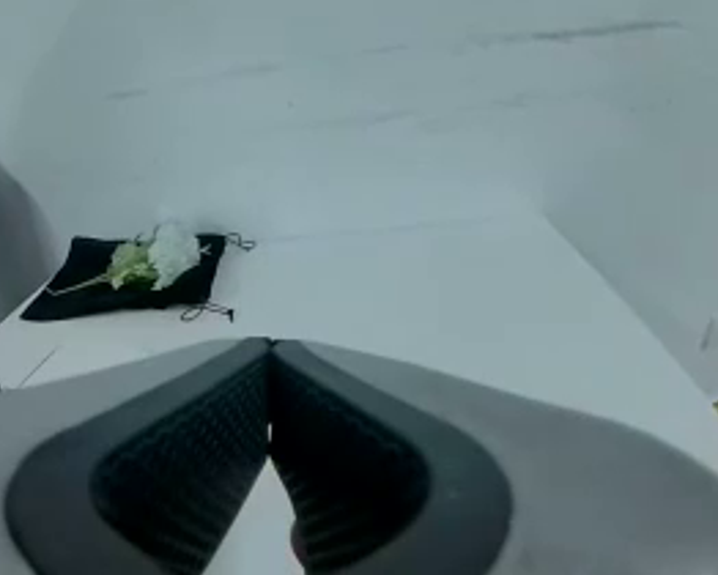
Query: does the camera sit more than 100 centimetres from the point at (163,225)
Reply YES or NO.
Result: NO
Query: how about the point at (267,275), is it farther than 130 centimetres from the camera
Reply YES or NO.
Result: NO
Query: From where this photo was taken, how far away is the point at (420,83)? Don't use digits.
Result: sixty centimetres
Query: Work out how far the point at (163,225) is from the point at (228,302). Don't use digits.
Result: seventeen centimetres
